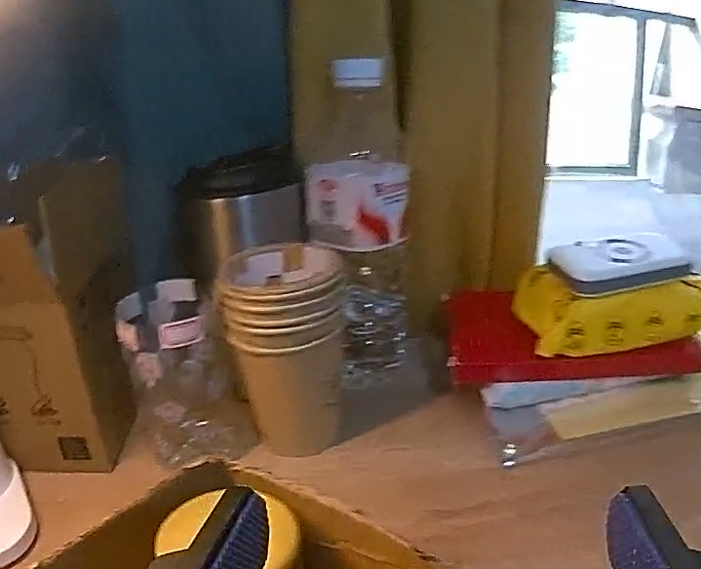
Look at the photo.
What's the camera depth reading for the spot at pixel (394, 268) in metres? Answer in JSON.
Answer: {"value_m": 0.402}
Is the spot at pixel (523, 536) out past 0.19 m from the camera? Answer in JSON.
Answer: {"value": true}
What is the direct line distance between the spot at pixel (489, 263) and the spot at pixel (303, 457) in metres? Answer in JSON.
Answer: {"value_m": 0.215}
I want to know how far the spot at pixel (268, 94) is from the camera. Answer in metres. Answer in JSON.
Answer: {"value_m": 0.395}
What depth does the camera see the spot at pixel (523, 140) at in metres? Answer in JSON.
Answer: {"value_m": 0.413}
